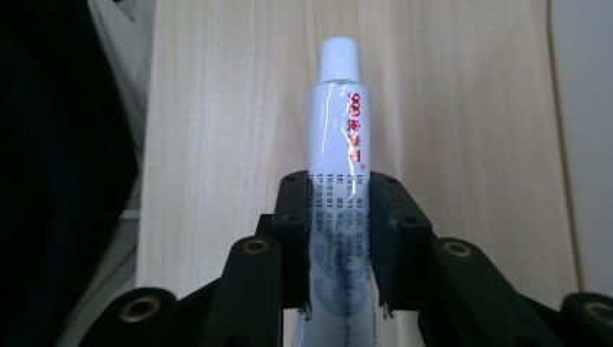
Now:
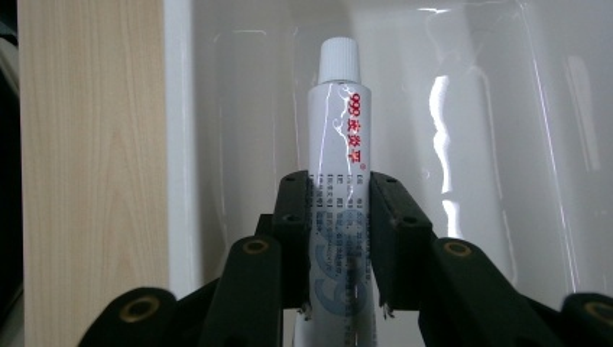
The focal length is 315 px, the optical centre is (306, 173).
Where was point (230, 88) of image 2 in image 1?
[457, 61]
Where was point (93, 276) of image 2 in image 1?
hidden
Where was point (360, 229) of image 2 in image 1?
moved
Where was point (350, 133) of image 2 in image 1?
moved
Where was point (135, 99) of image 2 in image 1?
[316, 61]
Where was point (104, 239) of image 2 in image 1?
hidden
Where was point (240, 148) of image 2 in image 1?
[474, 144]
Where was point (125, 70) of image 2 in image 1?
[303, 22]
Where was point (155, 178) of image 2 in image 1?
hidden
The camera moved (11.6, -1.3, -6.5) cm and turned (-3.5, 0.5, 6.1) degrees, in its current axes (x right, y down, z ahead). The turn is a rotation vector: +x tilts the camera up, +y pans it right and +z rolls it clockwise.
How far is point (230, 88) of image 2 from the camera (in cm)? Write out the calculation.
Same point in image 1: (457, 61)
Lens distortion: small
Corrected for the turn = (457, 61) rotated by (3.5, -0.5, -6.1) degrees = (443, 24)
Shift in x = 443 − 230 = 213 px
Pixels from centre = 443 − 306 = 137 px
Depth = (focal length × move right − pixels from centre × move ahead) / shift = (315 × 11.6 − 137 × (-6.5)) / 213 = (3654 − (-890.5)) / 213 = 4544.5 / 213 = 21.3 cm
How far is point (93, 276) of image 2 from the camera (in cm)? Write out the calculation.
Same point in image 1: hidden, so can't triangulate
Estimated depth ≈ 20.4 cm
